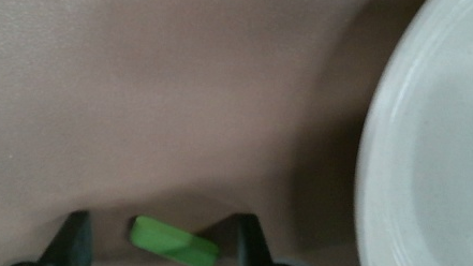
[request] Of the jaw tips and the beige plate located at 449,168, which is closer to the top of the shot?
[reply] The beige plate located at 449,168 is closer to the top edge than the jaw tips.
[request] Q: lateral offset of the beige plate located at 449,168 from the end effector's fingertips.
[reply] Best guess: 100 millimetres right.
